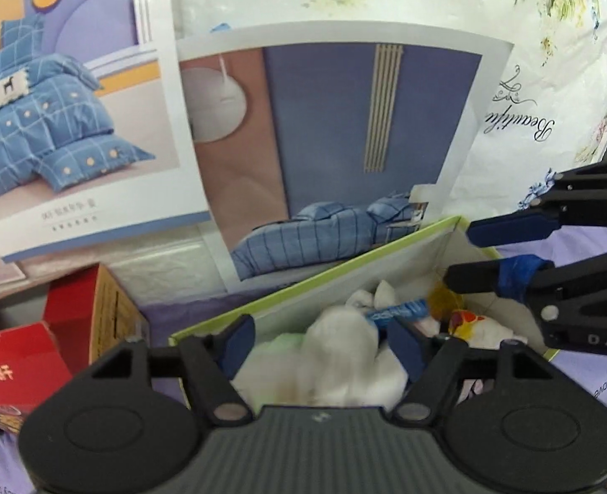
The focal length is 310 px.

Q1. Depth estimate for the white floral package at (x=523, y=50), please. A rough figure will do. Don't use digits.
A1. one hundred fifty-nine millimetres

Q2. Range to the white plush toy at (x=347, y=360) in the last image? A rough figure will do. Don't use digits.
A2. two hundred nine millimetres

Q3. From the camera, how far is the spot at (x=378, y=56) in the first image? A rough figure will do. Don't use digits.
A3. one hundred thirty-five millimetres

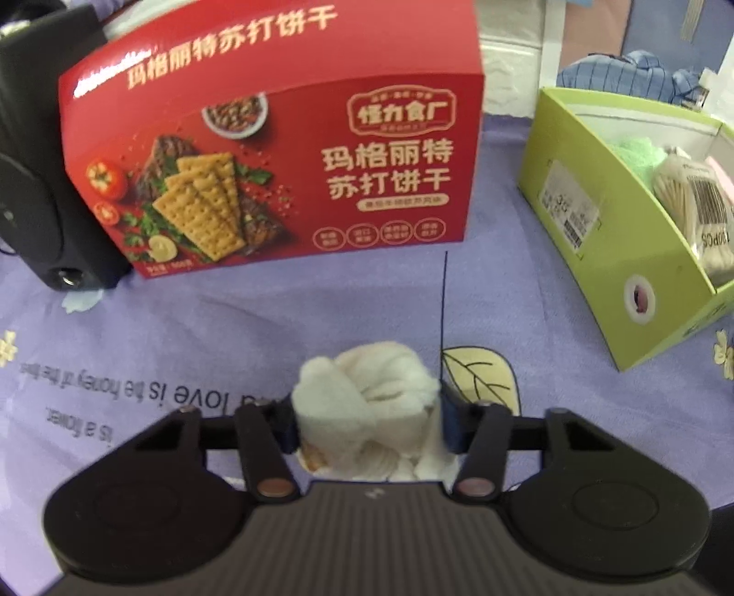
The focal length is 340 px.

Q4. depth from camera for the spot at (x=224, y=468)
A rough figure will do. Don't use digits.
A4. one hundred thirty-nine millimetres

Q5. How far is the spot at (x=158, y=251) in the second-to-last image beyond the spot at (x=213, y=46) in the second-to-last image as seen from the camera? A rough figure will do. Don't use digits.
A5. one hundred twenty-four millimetres

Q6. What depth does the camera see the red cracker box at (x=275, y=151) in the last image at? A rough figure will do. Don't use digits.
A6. one hundred forty-five millimetres

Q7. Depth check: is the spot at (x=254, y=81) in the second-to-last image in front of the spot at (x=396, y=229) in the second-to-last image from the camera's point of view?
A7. yes

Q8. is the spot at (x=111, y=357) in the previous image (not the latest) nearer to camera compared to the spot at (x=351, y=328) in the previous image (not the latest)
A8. yes

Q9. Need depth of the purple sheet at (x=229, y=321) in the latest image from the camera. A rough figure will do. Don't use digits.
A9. one hundred eighty-five millimetres

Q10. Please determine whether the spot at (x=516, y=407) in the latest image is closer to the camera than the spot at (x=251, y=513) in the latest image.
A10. no

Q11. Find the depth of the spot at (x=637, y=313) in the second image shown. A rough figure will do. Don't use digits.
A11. one hundred thirty-three millimetres

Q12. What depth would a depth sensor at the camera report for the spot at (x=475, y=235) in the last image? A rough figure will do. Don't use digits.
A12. two hundred nine millimetres

